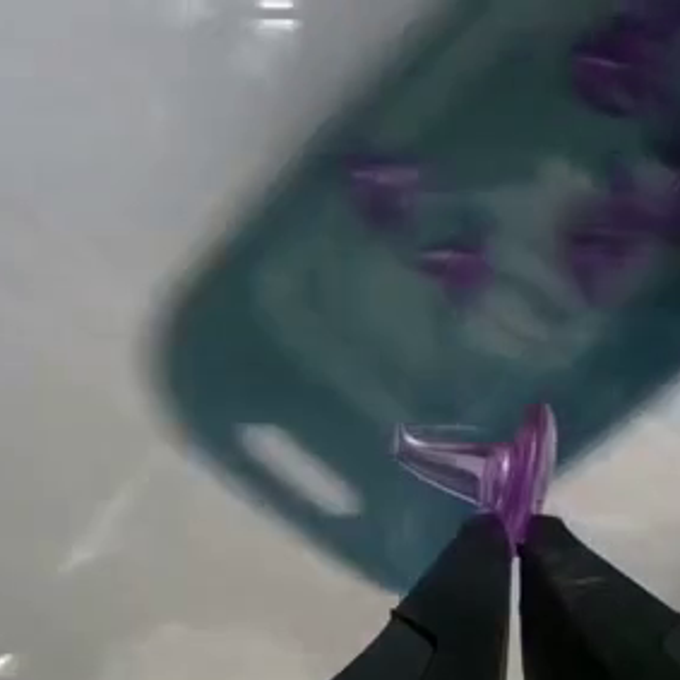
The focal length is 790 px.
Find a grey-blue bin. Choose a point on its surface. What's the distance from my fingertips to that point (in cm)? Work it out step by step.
Where the fingertips would meet: at (528, 560), depth ≈ 10.9 cm
Grey-blue bin: at (544, 253), depth ≈ 21.2 cm
Ahead = object depth - fingertip depth = 21.2 - 10.9 = 10.3 cm
Right of the fingertips ≈ 1.4 cm
Down from the fingertips ≈ -6.5 cm
Distance = √(ahead² + right² + down²) = √(10.3² + 1.4² + (-6.5)²) = 12.3 cm
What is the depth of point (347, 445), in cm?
24.5
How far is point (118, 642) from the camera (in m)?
0.289
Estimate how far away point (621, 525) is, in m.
0.259
